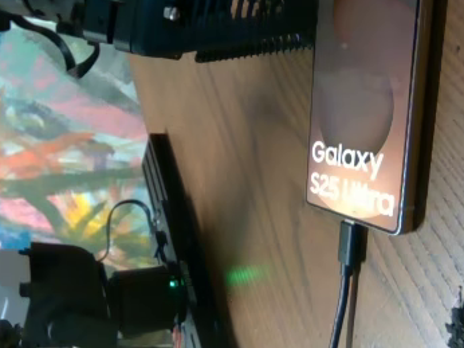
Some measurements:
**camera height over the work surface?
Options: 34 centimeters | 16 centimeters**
16 centimeters

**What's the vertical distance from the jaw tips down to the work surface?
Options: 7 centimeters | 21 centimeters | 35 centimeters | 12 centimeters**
12 centimeters

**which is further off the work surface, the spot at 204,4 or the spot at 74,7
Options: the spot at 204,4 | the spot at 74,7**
the spot at 74,7

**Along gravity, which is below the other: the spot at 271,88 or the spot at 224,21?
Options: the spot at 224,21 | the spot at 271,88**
the spot at 271,88

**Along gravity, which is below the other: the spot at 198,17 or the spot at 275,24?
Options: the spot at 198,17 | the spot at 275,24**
the spot at 275,24

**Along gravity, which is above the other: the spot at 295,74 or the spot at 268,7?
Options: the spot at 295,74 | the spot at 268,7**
the spot at 268,7

